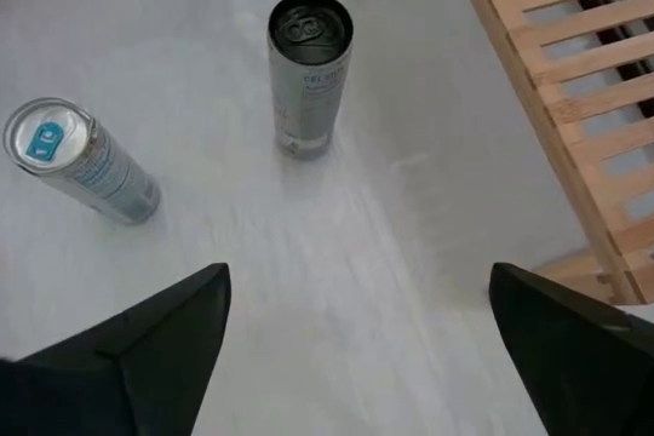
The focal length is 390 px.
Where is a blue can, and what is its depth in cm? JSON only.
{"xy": [81, 159], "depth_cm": 24.6}
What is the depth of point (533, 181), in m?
0.411
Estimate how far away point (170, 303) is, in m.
0.078
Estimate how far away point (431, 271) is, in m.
0.380
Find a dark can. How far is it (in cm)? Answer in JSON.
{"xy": [307, 75], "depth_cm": 25.9}
